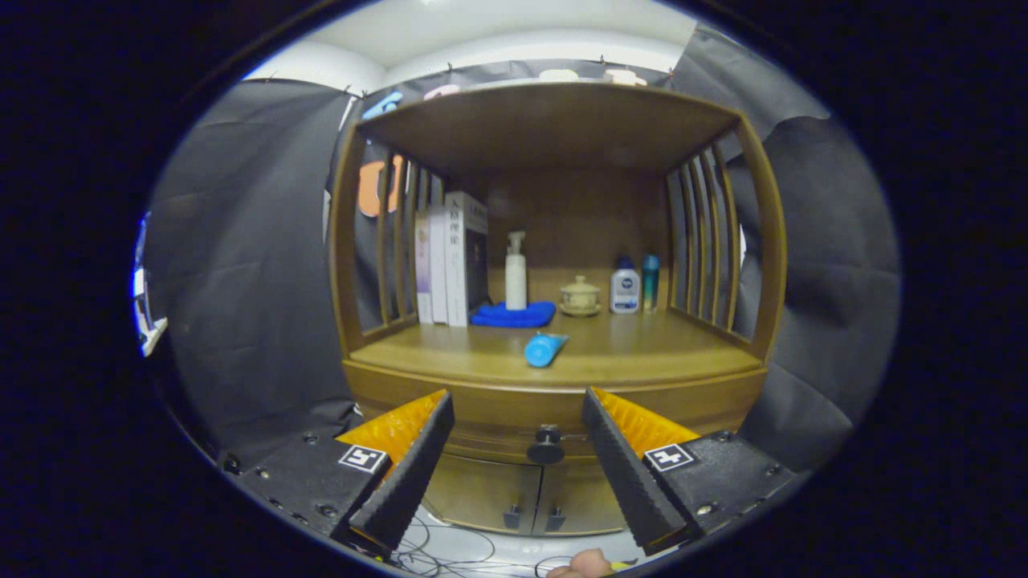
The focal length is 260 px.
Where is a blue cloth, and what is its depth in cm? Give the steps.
Location: (494, 315)
Endpoints: (473, 315), (553, 314)
Size in the image = √((553 - 473)² + (315 - 314)²) = 80 px
Physical size ≈ 14.5 cm
Distance from the camera = focal length · physical size / size in the image = 260 · 14.5 / 80 = 47.1 cm
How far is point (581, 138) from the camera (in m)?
0.35
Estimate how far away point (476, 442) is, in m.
0.25
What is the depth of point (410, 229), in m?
0.43
